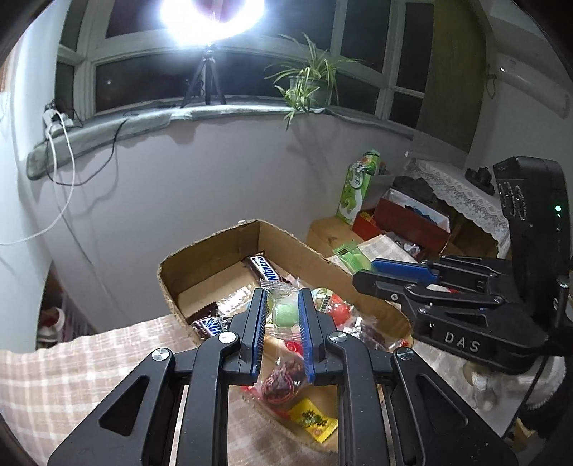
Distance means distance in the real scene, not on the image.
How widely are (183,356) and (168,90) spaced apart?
128.6 cm

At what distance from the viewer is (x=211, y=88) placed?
1.500 ft

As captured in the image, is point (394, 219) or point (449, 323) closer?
point (449, 323)

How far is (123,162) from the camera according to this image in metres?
0.395

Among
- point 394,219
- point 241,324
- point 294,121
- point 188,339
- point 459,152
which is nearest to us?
point 241,324

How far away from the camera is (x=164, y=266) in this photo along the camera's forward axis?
0.723ft

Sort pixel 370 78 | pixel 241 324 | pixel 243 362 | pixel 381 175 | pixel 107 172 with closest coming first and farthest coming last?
pixel 243 362, pixel 241 324, pixel 107 172, pixel 381 175, pixel 370 78

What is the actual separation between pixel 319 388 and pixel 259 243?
0.214m

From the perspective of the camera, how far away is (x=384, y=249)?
382mm

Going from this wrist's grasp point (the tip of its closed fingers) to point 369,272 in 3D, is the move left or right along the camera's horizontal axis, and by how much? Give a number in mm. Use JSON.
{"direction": "right", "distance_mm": 61}

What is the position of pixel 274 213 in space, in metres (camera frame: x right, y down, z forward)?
(-0.029, -0.085, 0.741)

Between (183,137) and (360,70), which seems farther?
(360,70)

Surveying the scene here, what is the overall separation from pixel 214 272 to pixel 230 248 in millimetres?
40

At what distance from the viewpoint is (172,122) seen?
413 mm

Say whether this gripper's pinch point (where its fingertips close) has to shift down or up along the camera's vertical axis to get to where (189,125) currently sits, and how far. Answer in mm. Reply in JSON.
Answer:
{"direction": "up", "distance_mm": 302}

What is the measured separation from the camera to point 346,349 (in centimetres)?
6.8

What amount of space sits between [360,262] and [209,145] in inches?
18.85

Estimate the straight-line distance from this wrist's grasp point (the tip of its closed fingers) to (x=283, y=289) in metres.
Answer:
0.006

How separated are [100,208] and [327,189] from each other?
0.753 metres

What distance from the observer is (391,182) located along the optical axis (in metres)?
0.830

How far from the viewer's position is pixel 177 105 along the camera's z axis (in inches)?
20.28

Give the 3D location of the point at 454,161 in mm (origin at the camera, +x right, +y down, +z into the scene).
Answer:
(1341, -603, 1257)

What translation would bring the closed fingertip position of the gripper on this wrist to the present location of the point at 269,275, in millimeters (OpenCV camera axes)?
(-16, 11, 139)

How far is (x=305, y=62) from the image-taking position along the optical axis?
3.573 feet

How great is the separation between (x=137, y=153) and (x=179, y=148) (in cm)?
10.6

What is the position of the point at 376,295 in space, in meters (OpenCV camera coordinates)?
(0.064, 0.039, 0.138)

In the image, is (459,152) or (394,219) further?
(459,152)
